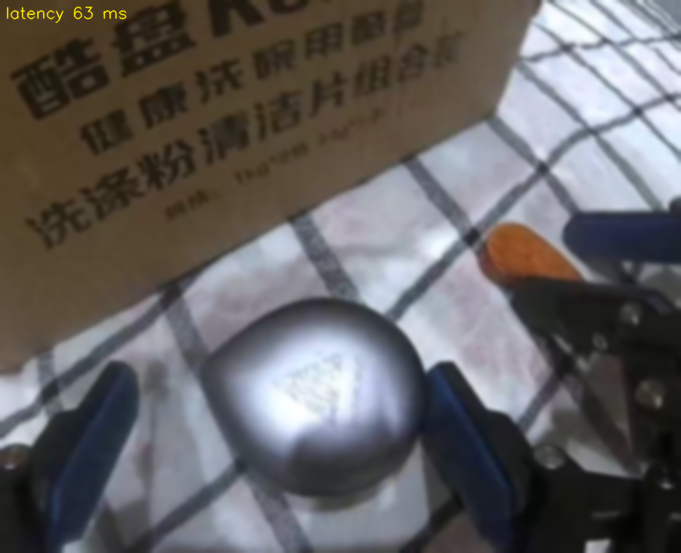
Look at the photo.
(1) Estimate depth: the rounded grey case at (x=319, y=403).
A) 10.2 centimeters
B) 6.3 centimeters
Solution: A)
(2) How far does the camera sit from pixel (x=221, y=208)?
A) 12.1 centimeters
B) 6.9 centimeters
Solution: A)
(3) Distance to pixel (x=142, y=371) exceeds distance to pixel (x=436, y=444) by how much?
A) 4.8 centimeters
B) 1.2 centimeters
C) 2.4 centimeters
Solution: C)
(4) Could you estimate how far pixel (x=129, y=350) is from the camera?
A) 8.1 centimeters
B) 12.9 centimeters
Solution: B)
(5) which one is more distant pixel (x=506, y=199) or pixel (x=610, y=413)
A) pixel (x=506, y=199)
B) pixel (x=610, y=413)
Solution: A)
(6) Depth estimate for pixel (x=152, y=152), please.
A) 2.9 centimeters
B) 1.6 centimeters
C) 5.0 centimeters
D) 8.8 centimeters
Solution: D)
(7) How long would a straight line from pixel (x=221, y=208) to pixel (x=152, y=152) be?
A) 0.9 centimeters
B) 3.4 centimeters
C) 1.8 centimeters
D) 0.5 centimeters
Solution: B)
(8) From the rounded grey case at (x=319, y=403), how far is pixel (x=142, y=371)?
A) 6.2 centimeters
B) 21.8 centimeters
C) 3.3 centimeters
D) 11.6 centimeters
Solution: A)
